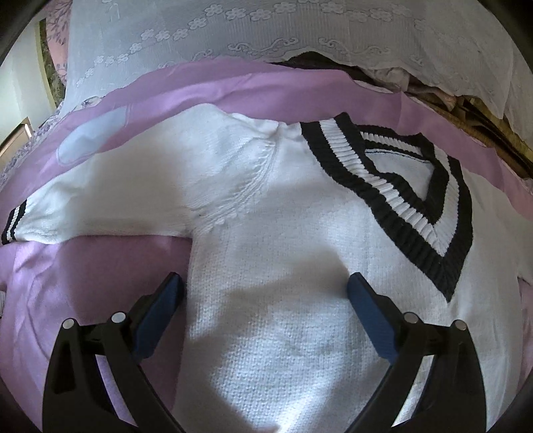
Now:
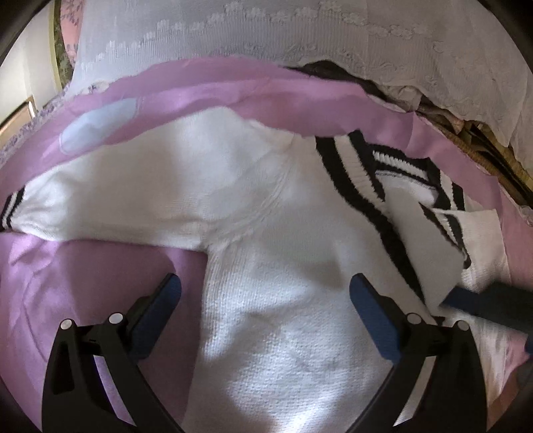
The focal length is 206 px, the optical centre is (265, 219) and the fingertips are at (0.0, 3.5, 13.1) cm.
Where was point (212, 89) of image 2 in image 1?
[197, 89]
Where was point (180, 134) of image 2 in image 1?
[166, 133]
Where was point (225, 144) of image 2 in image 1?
[209, 137]
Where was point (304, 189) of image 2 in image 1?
[289, 170]
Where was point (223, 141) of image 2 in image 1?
[207, 134]
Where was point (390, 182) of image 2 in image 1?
[381, 159]
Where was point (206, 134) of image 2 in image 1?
[190, 129]
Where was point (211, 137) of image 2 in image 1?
[195, 131]
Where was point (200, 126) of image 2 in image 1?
[184, 123]
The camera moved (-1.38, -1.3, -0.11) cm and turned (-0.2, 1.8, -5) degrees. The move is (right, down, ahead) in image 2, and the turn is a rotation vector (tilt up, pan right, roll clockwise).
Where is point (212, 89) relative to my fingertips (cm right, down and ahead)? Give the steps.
Same point in image 1: (197, 89)
Lens distortion: too large to triangulate
Depth by eye ≈ 22.8 cm
Right of the camera ≈ -7.1 cm
Down from the camera ≈ -17.3 cm
From the fingertips = (right, down, depth) - fingertips = (-7.1, -17.3, 22.8) - (0.0, 3.5, 13.1) = (-7.1, -20.8, 9.7) cm
Between the fingers? no
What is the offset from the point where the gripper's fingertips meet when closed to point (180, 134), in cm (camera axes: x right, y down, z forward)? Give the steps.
Same point in image 1: (166, 133)
Lens distortion: too large to triangulate
Depth by eye ≈ 16.6 cm
Right of the camera ≈ -7.8 cm
Down from the camera ≈ -7.7 cm
From the fingertips = (right, down, depth) - fingertips = (-7.8, -7.7, 16.6) - (0.0, 3.5, 13.1) = (-7.8, -11.2, 3.5) cm
Between the fingers? no
